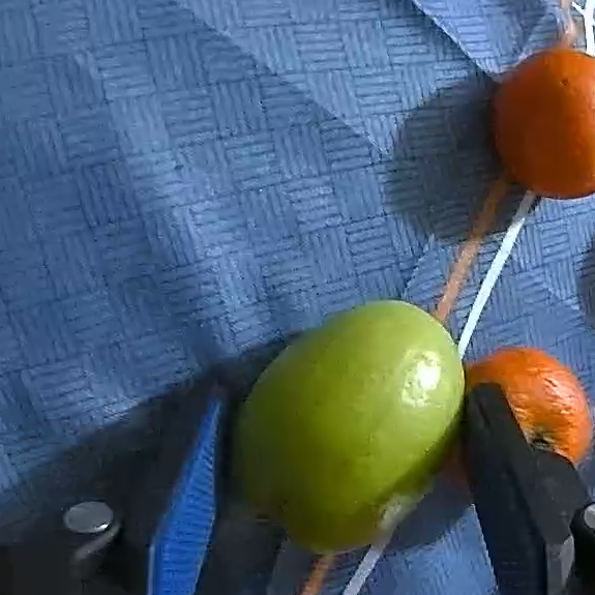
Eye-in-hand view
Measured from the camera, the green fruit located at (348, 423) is 10.4 centimetres away.
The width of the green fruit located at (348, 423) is 4.7 centimetres.
